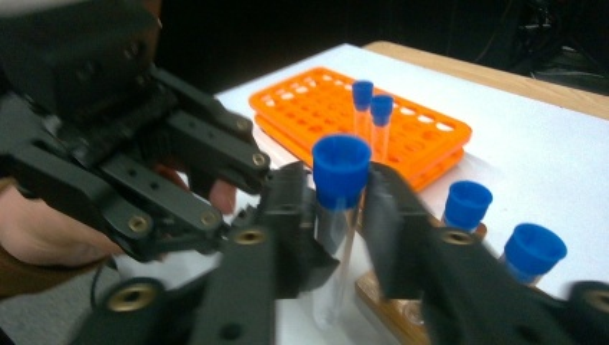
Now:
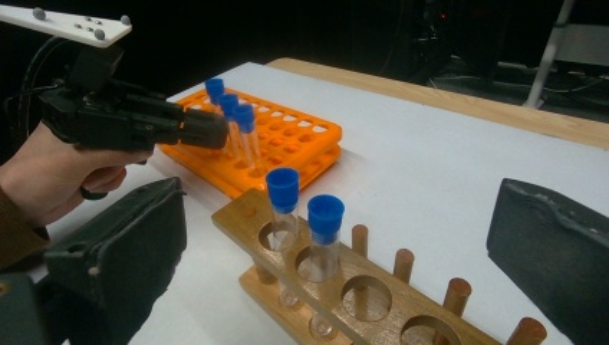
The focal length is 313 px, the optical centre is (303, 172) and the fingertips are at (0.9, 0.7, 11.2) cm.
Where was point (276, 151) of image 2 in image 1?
[395, 147]
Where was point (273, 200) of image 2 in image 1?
[456, 218]
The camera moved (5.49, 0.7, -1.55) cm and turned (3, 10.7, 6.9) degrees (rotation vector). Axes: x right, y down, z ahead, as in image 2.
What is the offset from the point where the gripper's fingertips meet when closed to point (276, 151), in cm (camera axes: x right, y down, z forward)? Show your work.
Match in image 1: (395, 147)
Lens distortion: small
Corrected for the turn = (395, 147) rotated by (-3, -10.7, -6.9) degrees = (332, 157)
Parallax in x = 332 - 276 = 56 px
Pixels from centre = 332 - 303 = 29 px
Depth = (focal length * move right - pixels from centre * move ahead) / parallax = (313 * 5.49 - 29 * (-1.55)) / 56 = (1718.37 - (-44.95)) / 56 = 1763.32 / 56 = 31.5 cm
Right of the camera = (x - centre x) * depth / focal length = (276 - 303) * 31.5 / 313 = -2.7 cm
Down from the camera = (y - centre y) * depth / focal length = (151 - 172) * 31.5 / 313 = -2.1 cm
Offset = (right, down, depth) - fingertips = (-2.7, -2.1, 31.5) - (0.9, 0.7, 11.2) = (-3.6, -2.8, 20.3) cm
Is that point where the fingertips would close? no
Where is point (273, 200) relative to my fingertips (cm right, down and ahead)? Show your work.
Match in image 1: (456, 218)
Lens distortion: small
Corrected for the turn = (456, 218) rotated by (-3, -10.7, -6.9) degrees = (395, 217)
Parallax in x = 395 - 273 = 122 px
Pixels from centre = 395 - 303 = 92 px
Depth = (focal length * move right - pixels from centre * move ahead) / parallax = (313 * 5.49 - 92 * (-1.55)) / 122 = (1718.37 - (-142.6)) / 122 = 1860.97 / 122 = 15.3 cm
Right of the camera = (x - centre x) * depth / focal length = (273 - 303) * 15.3 / 313 = -1.5 cm
Down from the camera = (y - centre y) * depth / focal length = (200 - 172) * 15.3 / 313 = 1.4 cm
Offset = (right, down, depth) - fingertips = (-1.5, 1.4, 15.3) - (0.9, 0.7, 11.2) = (-2.4, 0.7, 4.1) cm
Is that point where the fingertips would close? no
